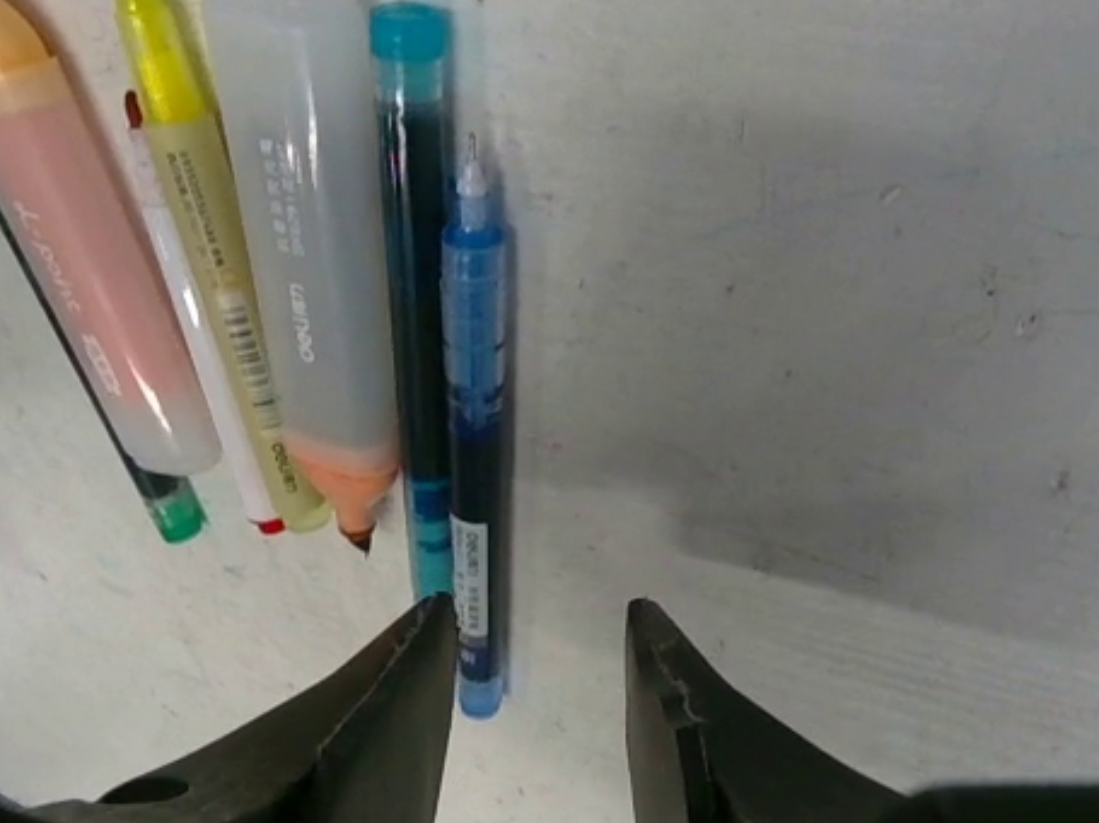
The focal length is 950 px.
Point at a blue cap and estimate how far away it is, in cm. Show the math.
Location: (409, 32)
Opposite edges: (370, 32), (448, 32)
Span in pixels = 448 − 370 = 78 px
Real span ≈ 1.0 cm
Depth = focal length × real span ÷ span in pixels = 950 × 1.0 ÷ 78 = 12.2 cm
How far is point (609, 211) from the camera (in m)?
0.130
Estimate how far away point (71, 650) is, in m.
0.313
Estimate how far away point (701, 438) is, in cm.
14.5
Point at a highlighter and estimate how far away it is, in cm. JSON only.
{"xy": [6, 90], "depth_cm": 15.1}
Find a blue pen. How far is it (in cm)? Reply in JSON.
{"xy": [472, 237], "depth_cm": 13.5}
